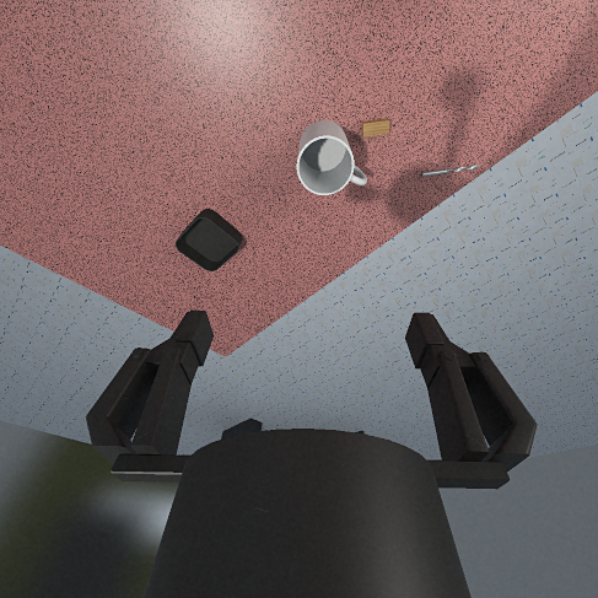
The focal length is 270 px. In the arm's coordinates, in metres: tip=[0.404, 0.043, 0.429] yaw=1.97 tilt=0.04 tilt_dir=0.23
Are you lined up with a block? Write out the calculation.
Block: at (375, 128)
Where the gripper would land: (311, 140)
Gap right in the image ≈ 0.098 m
Gap up in the image ≈ 0.021 m
Image right, in the arm's axes = (cos(yaw), sin(yaw)) = (cos(1.97), sin(1.97)) = (-0.389, 0.921)
Image up, in the arm's axes = (-sin(yaw), cos(yaw)) = (-0.921, -0.389)
Move = gap right × image right + gap up × image up = 0.098 × (-0.389, 0.921) + 0.021 × (-0.921, -0.389) = (-0.057, 0.082) m
Goal = tip + move = (0.404, 0.043) + (-0.057, 0.082) = (0.347, 0.125) m
Length of the move = √((-0.057)² + 0.082²) = 0.100 m
Lined up (within 0.02 m)? 0.100 ≥ 0.02, so no
